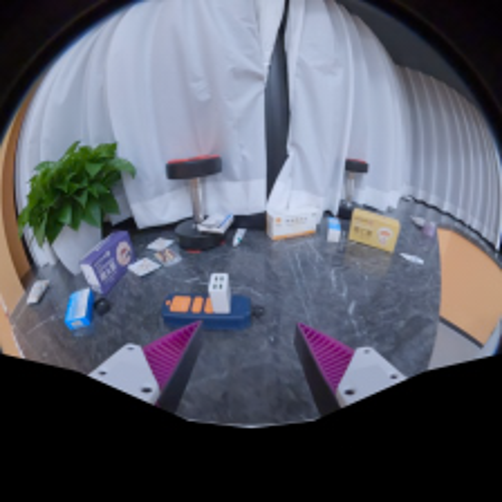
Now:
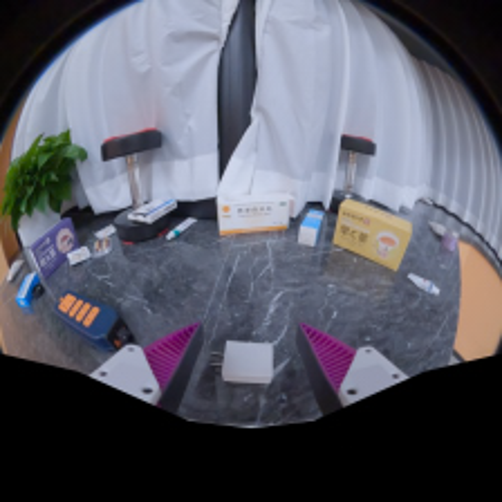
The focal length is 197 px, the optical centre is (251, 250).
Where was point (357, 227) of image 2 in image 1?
[364, 226]
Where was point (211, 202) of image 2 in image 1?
[260, 216]
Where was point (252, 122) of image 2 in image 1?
[289, 154]
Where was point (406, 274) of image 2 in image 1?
[399, 253]
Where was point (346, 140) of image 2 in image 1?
[349, 163]
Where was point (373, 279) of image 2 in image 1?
[379, 258]
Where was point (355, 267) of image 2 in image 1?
[367, 252]
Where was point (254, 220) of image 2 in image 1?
[296, 227]
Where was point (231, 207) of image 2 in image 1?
[282, 218]
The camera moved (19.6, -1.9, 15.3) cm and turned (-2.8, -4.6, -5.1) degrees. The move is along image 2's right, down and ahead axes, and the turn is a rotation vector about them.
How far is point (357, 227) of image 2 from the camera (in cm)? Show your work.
Same point in image 1: (364, 226)
Lens distortion: too large to triangulate
Depth ≈ 37.6 cm
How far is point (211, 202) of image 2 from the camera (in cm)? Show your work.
Same point in image 1: (260, 216)
Lens distortion: small
Without the rotation = (260, 216) rotated by (2.8, 4.6, 5.1) degrees = (280, 207)
Parallax in x = 280 - 211 = 69 px
Pixels from centre = 280 - 251 = 29 px
Depth = (focal length * move right - pixels from centre * move ahead) / parallax = (197 * 19.6 - 29 * 15.3) / 69 = (3861.2 - 443.7) / 69 = 3417.5 / 69 = 49.5 cm
